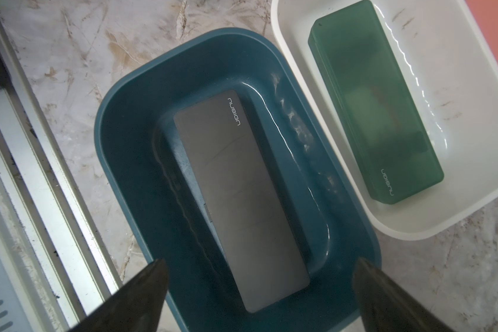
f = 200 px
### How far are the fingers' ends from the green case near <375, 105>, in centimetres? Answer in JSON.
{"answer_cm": 19.7}

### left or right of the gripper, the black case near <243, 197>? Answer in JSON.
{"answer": "left"}

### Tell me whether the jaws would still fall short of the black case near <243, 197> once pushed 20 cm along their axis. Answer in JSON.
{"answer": false}

